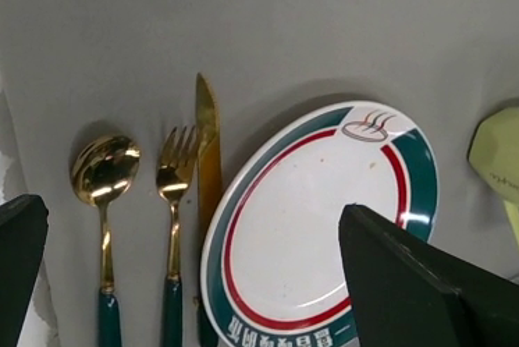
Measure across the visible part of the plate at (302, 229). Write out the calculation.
Physical size: about 19.4 cm
Edge pixels: (230, 345), (400, 113)
Apparent size = sqrt((400 - 230)^2 + (345 - 113)^2) = 288 px
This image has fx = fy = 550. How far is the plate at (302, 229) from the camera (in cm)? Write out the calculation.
Distance from the camera = focal length * physical size / apparent size = 550 * 19.4 / 288 = 37.0 cm
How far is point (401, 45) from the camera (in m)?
0.373
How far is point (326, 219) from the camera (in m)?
0.394
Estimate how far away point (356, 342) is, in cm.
45.7
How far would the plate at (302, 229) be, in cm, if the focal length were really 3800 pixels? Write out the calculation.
Distance from the camera = focal length * physical size / apparent size = 3800 * 19.4 / 288 = 256.0 cm
